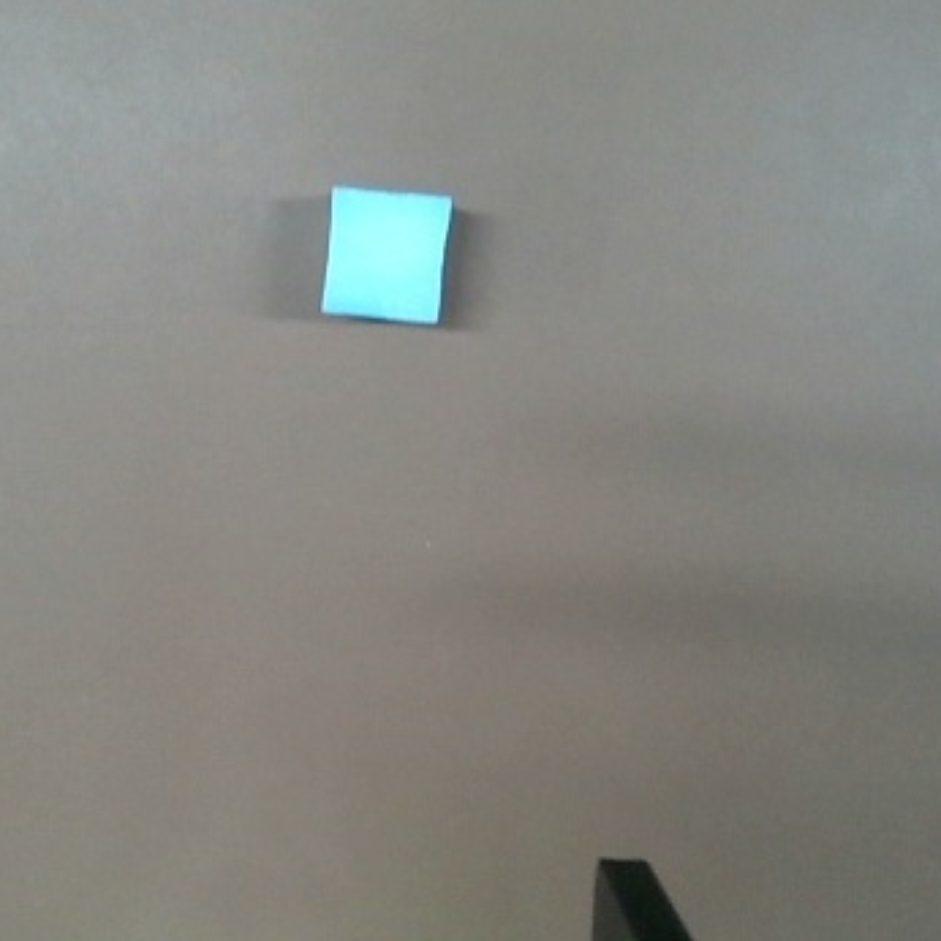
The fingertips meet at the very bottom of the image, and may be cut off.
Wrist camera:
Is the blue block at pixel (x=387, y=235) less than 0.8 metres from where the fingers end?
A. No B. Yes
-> B
